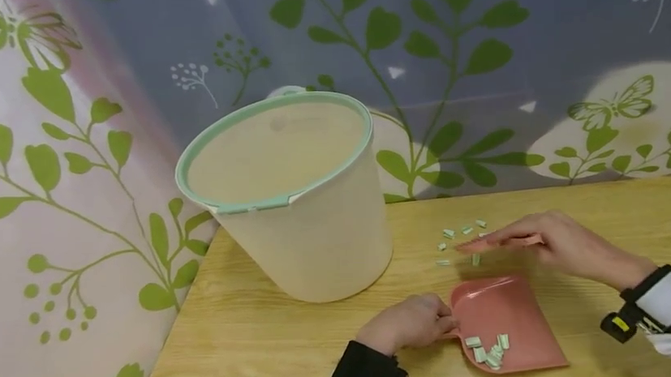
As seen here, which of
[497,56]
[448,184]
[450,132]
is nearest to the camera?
[497,56]

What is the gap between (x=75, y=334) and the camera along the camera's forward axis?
52.7 cm

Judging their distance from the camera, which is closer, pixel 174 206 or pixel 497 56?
pixel 497 56

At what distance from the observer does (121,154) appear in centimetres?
66.3

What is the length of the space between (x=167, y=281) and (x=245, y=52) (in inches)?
16.36

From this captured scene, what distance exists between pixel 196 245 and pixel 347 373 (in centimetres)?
45.1

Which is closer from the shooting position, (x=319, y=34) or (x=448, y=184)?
(x=319, y=34)

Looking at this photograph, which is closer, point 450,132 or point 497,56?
point 497,56

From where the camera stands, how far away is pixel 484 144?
0.64 meters

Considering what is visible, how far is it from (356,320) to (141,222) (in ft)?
1.21

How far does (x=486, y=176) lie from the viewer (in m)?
0.70

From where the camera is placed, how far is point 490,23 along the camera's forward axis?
0.48 metres

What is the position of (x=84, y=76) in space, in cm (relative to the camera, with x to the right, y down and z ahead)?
(-35.1, -17.6, 60.9)

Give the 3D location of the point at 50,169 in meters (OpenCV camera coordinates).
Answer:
(-0.339, -0.027, 0.530)

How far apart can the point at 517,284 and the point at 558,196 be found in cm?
22.2

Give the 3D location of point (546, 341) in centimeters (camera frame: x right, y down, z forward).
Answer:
(26.9, 21.8, 50.6)

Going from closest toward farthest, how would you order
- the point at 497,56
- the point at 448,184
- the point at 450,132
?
the point at 497,56, the point at 450,132, the point at 448,184

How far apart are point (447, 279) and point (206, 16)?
537mm

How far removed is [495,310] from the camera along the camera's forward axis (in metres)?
0.55

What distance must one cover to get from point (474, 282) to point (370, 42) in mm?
411

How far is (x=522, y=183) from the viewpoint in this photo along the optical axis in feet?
2.29

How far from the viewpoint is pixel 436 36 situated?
0.51m

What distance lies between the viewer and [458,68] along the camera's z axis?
1.761 feet
